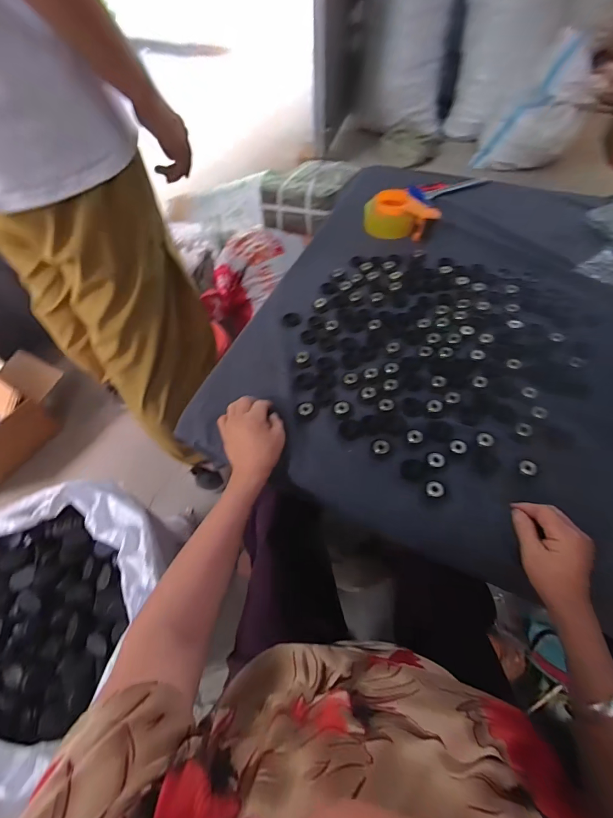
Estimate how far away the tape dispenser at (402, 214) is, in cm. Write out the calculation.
Edges: (363, 214), (441, 214)
Physical size ~ 18.2 cm
Size in the image = 441 - 363 = 78 px
Focal length ~ 360 px
Depth = focal length * physical size / size in the image = 360 * 18.2 / 78 = 84.0 cm
